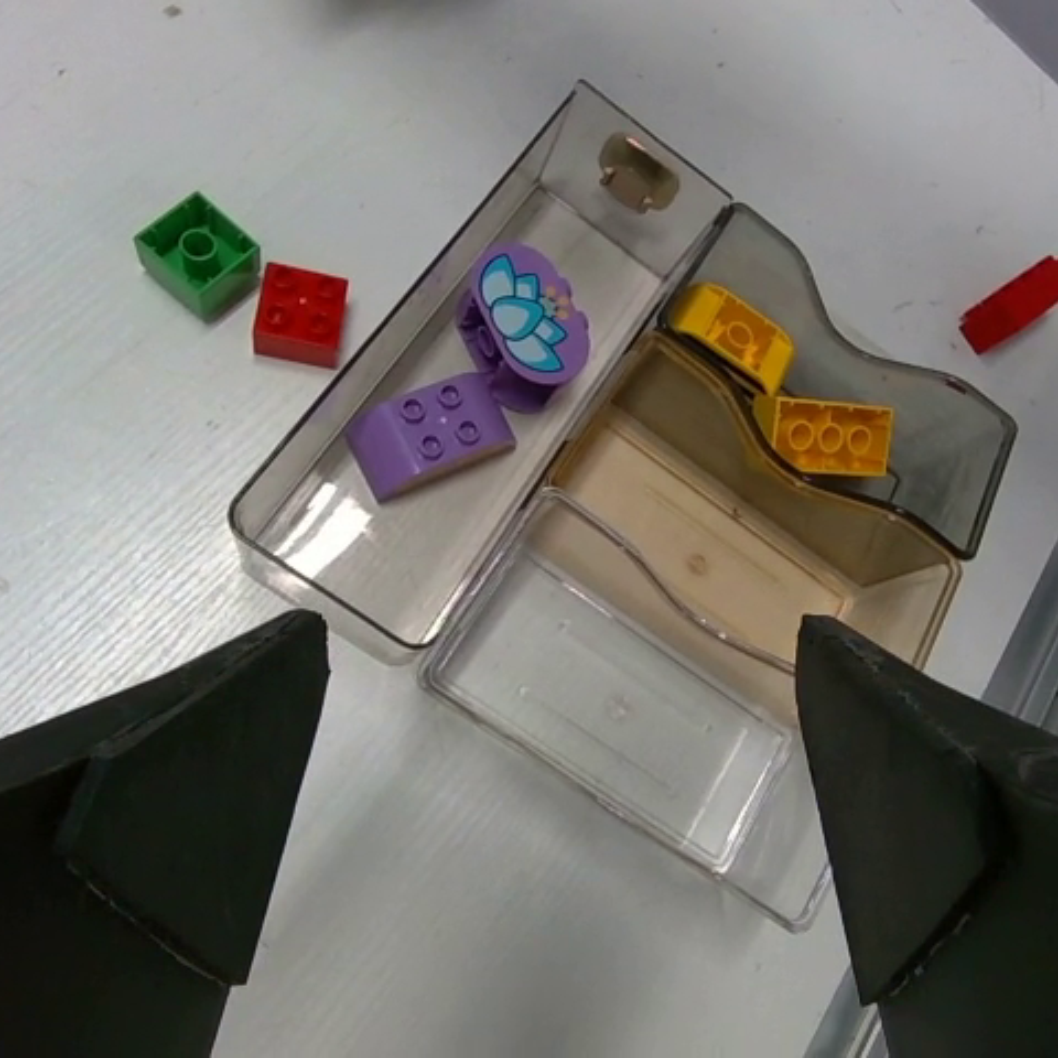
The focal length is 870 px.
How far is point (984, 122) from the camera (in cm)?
51.7
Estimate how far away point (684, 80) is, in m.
0.451
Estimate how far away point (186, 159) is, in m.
0.353
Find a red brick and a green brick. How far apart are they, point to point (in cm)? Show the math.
Red brick: at (300, 309), depth ≈ 33.4 cm
Green brick: at (195, 250), depth ≈ 33.1 cm
Difference in the image plane ≈ 4.6 cm
Depth difference = 33.4 - 33.1 = 0.3 cm
Distance = sqrt(difference in the image plane^2 + depth difference^2) = sqrt(4.6^2 + 0.3^2) = 4.6 cm
